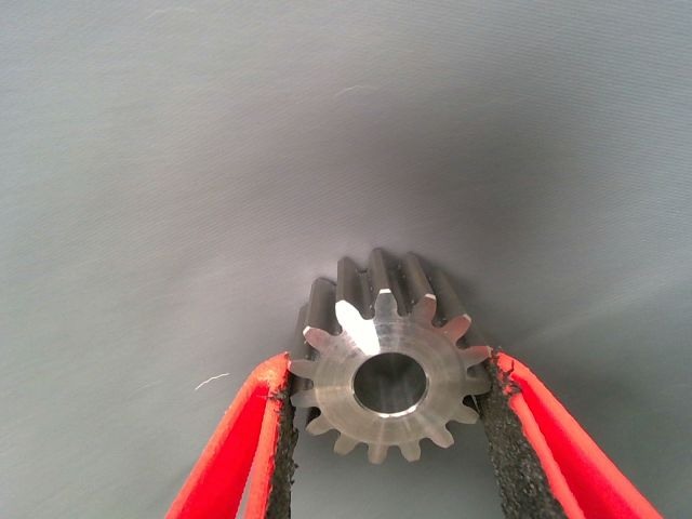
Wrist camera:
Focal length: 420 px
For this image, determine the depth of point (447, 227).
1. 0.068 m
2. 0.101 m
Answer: 2
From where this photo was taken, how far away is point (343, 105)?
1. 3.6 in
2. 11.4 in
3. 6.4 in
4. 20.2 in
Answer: 1
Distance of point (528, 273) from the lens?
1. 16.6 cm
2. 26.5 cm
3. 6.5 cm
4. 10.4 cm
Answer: 4
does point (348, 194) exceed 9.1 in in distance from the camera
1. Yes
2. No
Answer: 2
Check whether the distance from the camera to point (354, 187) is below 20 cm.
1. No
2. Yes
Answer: 2
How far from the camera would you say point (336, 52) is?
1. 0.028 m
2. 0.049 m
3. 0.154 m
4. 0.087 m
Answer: 4
